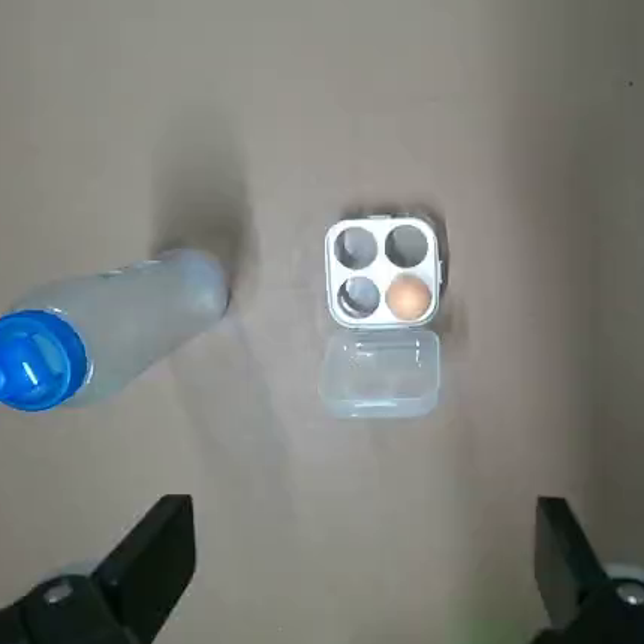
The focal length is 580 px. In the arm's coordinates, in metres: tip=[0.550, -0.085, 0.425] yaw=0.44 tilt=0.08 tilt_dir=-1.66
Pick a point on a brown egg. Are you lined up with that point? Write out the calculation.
Brown egg: at (408, 294)
Going straight down, the gripper lands at: (414, 290)
Error right in the picture ≈ -0.005 m
Error up in the picture ≈ -0.004 m
Picture right, in the arm's axes = (cos(yaw), sin(yaw)) = (cos(0.44), sin(0.44)) = (0.905, 0.426)
Picture up, in the arm's axes = (-sin(yaw), cos(yaw)) = (-0.426, 0.905)
Move = error right * picture right + error up * picture up = -0.005 * (0.905, 0.426) + (-0.004) * (-0.426, 0.905) = (-0.003, -0.006) m
Goal = tip + move = (0.550, -0.085) + (-0.003, -0.006) = (0.547, -0.091) m
Distance to move = sqrt((-0.003)^2 + (-0.006)^2) = 0.007 m
Lined up (within 0.02 m)? 0.007 < 0.02, so yes
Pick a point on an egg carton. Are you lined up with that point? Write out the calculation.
Egg carton: at (372, 249)
Going straight down, the gripper lands at: (414, 290)
Error right in the picture ≈ -0.041 m
Error up in the picture ≈ 0.035 m
Picture right, in the arm's axes = (cos(yaw), sin(yaw)) = (cos(0.44), sin(0.44)) = (0.905, 0.426)
Picture up, in the arm's axes = (-sin(yaw), cos(yaw)) = (-0.426, 0.905)
Move = error right * picture right + error up * picture up = -0.041 * (0.905, 0.426) + 0.035 * (-0.426, 0.905) = (-0.052, 0.014) m
Goal = tip + move = (0.550, -0.085) + (-0.052, 0.014) = (0.498, -0.071) m
Distance to move = sqrt((-0.052)^2 + 0.014^2) = 0.054 m
Lined up (within 0.02 m)? 0.054 >= 0.02, so no
